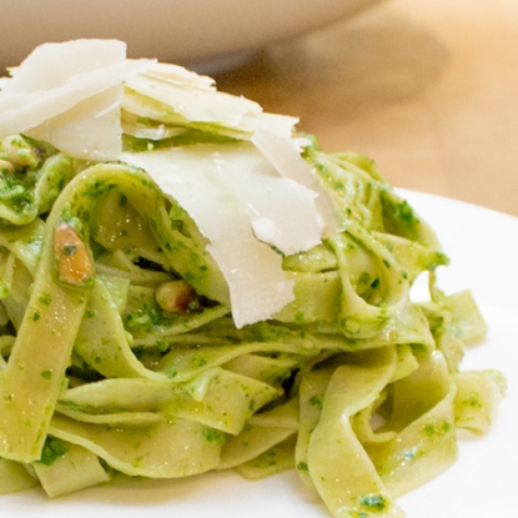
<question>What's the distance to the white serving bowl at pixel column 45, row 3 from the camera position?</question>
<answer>Somewhere near 74.7 centimetres.</answer>
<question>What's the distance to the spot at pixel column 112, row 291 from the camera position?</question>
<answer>Somewhere near 50.2 centimetres.</answer>
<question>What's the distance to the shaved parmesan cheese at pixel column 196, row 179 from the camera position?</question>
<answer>Somewhere near 49.1 centimetres.</answer>
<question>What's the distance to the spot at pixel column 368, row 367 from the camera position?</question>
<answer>Somewhere near 50.0 centimetres.</answer>
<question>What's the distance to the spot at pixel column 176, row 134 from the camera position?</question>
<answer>Somewhere near 50.6 centimetres.</answer>
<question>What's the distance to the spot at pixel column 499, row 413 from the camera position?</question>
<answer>Somewhere near 49.3 centimetres.</answer>
